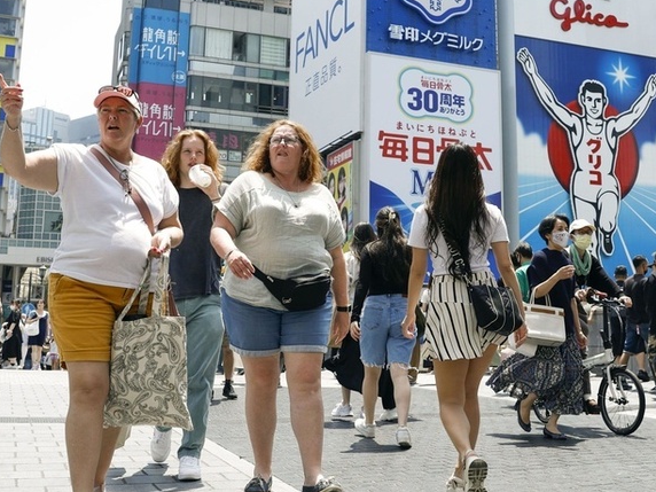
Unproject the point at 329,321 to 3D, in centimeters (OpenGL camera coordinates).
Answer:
(1, -37, -405)

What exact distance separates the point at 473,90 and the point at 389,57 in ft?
12.1

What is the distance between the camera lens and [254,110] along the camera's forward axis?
61594 millimetres

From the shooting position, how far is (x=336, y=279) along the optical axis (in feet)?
13.7

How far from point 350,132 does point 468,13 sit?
711cm

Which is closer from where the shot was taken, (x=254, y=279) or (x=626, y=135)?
(x=254, y=279)

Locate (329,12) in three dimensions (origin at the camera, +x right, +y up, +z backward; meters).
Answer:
(0.07, 9.61, -33.58)

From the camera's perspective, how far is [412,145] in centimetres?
3033

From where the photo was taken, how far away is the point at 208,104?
60.5 m

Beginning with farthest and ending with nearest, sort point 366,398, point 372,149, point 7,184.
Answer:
point 7,184, point 372,149, point 366,398

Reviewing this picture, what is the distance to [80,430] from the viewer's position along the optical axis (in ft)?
10.6

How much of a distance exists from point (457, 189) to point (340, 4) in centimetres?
2985

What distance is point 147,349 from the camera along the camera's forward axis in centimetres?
332

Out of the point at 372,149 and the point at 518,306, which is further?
the point at 372,149

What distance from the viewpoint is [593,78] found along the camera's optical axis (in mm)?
34843

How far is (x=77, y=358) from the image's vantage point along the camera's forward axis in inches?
127

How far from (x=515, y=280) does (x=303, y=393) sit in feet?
4.20

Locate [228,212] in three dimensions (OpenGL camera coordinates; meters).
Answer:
(-0.47, 0.16, -3.93)

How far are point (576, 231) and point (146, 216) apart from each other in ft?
14.1

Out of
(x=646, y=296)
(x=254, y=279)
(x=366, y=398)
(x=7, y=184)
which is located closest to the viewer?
(x=254, y=279)

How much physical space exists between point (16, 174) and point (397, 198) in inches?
1053

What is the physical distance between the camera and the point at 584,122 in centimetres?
3437

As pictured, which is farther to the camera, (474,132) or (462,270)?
(474,132)
